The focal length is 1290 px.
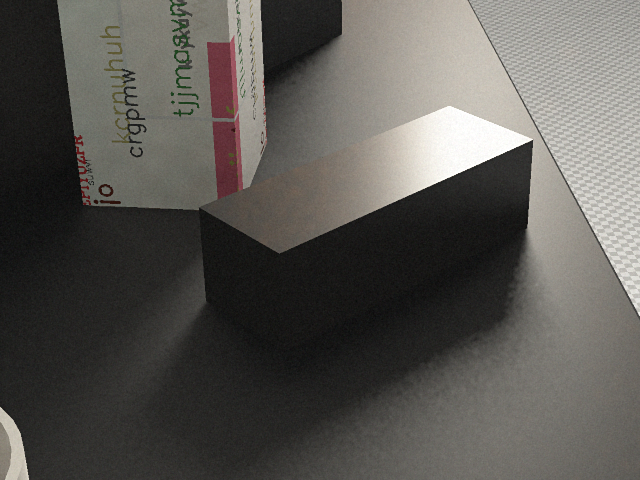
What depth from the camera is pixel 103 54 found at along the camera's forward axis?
1.835ft

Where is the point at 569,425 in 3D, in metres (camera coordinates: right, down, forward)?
(0.087, 0.064, 0.450)

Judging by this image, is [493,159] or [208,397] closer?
[208,397]

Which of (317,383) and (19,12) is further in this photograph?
(19,12)

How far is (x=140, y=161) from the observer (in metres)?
0.58

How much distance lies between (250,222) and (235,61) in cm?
10.1

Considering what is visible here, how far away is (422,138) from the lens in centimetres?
55.4

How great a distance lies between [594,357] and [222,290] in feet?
0.48

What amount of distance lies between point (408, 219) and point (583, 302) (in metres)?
0.08

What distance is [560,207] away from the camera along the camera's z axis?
58.8cm

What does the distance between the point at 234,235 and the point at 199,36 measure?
0.343 ft

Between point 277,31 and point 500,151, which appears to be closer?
point 500,151

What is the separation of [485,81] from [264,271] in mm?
278

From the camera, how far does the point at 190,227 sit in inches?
22.80

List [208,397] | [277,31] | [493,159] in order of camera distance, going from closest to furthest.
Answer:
[208,397] → [493,159] → [277,31]

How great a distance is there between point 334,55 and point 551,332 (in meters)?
0.30

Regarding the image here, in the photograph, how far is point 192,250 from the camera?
56.1cm

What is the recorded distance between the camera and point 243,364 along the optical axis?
0.49 m

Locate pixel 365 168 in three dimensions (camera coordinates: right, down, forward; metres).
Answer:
(0.019, -0.029, 0.530)

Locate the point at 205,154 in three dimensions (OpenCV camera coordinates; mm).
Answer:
(-51, -38, 577)

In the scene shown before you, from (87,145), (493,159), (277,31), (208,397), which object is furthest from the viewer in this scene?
(277,31)

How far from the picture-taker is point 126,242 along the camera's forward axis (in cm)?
56.9

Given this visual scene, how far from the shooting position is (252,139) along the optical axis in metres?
0.61
